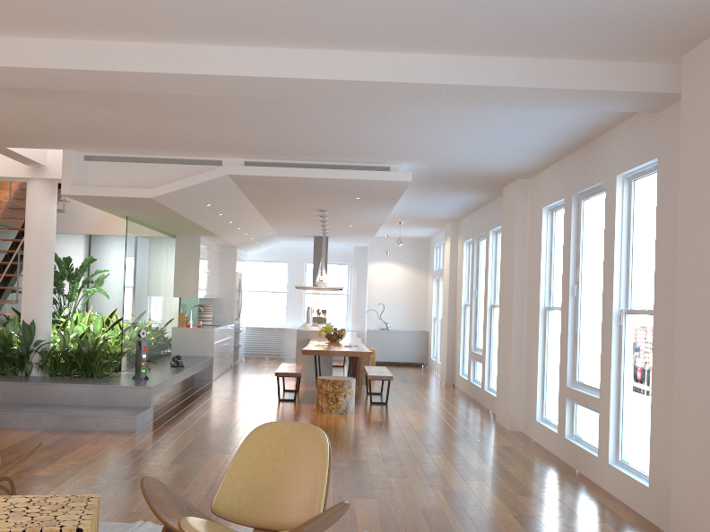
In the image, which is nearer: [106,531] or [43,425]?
[106,531]

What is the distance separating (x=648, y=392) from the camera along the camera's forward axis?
5361 millimetres

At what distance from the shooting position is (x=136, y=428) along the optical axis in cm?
757

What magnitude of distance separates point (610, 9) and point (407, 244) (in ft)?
43.8

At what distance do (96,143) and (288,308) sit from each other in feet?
34.5

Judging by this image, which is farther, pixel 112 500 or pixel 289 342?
pixel 289 342

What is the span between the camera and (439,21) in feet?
13.6

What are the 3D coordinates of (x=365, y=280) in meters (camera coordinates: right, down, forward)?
(0.23, 0.33, 17.62)

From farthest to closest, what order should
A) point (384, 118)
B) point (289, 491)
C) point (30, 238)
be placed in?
point (30, 238)
point (384, 118)
point (289, 491)

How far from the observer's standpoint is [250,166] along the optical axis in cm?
796

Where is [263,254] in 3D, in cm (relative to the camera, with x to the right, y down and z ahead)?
(-204, -25, 1766)

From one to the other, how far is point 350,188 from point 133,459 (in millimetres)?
3647

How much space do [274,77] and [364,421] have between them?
503 centimetres

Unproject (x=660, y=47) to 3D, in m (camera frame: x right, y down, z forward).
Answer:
(1.68, -1.21, 4.44)

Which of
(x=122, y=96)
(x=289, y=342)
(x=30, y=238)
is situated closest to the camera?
(x=122, y=96)

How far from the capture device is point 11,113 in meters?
6.20

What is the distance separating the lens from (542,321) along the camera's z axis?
7.94m

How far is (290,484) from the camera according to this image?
144 inches

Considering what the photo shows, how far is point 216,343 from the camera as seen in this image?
1275cm

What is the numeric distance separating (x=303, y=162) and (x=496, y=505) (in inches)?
157

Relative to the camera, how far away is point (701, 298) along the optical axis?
4.22 metres

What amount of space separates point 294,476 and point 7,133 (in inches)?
191
